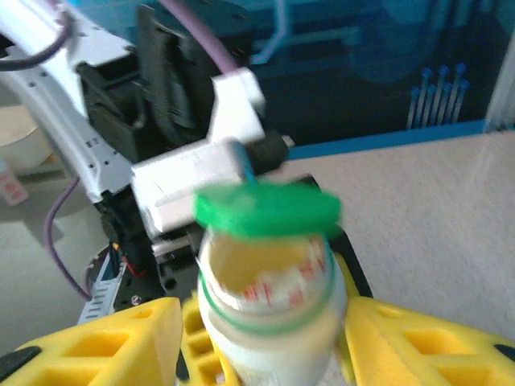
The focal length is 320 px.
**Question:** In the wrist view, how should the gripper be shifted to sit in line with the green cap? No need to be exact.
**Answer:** 0.00 m to the right, 0.04 m up

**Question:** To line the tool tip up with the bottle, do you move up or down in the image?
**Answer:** Up

